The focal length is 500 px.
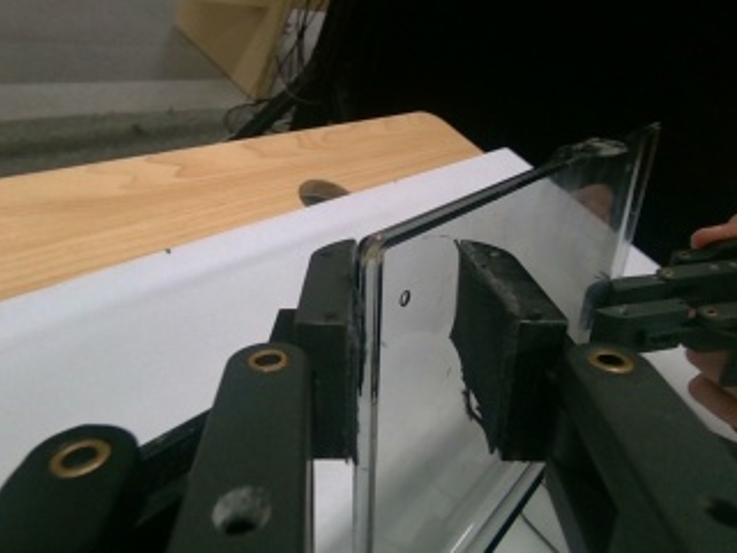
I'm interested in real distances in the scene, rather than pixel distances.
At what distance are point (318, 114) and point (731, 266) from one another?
1.338 m

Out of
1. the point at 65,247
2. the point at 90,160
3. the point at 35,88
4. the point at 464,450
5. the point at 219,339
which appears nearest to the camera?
the point at 464,450

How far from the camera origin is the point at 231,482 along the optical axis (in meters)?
0.050

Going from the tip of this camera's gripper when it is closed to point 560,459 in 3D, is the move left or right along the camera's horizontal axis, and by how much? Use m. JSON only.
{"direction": "right", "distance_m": 0.022}

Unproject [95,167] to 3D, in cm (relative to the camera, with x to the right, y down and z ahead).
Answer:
(-17.5, -7.0, 31.5)

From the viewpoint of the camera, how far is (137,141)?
4.658 feet

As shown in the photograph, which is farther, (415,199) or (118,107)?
(118,107)

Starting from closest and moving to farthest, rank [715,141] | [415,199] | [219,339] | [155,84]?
1. [219,339]
2. [415,199]
3. [715,141]
4. [155,84]

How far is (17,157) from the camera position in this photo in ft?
3.990

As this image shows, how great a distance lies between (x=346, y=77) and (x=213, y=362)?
125.6 cm

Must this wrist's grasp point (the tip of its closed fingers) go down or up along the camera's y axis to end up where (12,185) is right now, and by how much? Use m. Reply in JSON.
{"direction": "up", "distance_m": 0.054}

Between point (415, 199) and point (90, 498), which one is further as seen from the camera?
point (415, 199)

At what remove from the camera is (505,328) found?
8.0 centimetres

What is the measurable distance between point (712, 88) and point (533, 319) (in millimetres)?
887

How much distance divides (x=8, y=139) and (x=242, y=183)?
1245mm

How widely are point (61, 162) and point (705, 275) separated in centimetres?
142.6

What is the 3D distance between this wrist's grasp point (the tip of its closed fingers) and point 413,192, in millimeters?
302

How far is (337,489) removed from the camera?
20.4cm

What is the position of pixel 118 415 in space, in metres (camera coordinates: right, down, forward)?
(-0.100, 0.056, 0.196)

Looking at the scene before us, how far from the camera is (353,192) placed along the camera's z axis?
41.1cm

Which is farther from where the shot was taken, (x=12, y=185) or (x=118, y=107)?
(x=118, y=107)

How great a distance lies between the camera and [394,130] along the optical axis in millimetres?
514

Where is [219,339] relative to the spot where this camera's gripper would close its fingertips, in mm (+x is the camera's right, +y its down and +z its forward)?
(-79, 28, 127)

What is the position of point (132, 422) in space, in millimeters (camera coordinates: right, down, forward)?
(-94, 58, 196)

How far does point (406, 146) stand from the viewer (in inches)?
19.69

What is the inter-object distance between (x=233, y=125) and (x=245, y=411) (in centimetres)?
172.9

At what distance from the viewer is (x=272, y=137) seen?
41.0cm
